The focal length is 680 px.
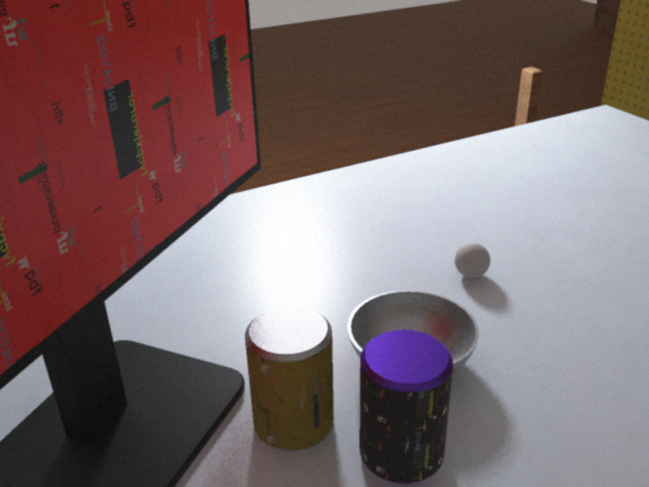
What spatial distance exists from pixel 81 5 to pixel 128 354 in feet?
1.188

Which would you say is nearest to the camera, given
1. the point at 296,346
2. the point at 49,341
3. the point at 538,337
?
the point at 49,341

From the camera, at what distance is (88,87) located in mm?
507

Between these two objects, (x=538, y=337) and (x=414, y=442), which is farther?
(x=538, y=337)

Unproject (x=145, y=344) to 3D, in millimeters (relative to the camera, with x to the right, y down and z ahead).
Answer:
(-189, 106, 723)

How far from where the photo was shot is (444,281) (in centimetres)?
83.1

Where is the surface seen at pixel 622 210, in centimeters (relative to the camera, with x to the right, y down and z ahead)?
(42.8, -4.8, 98.0)

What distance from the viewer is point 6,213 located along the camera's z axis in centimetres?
45.7

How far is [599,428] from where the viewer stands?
24.44 inches

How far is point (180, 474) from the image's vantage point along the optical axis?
0.578m

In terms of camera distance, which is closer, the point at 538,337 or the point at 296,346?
the point at 296,346

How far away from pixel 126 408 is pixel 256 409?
0.443 feet

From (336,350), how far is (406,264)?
19.0 centimetres

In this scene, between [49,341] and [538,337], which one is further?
[538,337]

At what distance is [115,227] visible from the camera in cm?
56.7

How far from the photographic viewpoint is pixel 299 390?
56.7 centimetres

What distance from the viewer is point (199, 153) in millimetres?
666

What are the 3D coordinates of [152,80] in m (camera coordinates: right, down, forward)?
(-0.145, -0.137, 0.577)

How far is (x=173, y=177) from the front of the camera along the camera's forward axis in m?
0.632

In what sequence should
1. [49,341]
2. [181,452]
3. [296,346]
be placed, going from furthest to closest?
[181,452]
[296,346]
[49,341]

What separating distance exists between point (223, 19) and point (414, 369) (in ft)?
1.246

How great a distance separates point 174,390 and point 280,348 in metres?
0.162

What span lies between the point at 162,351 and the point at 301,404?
20.5 centimetres
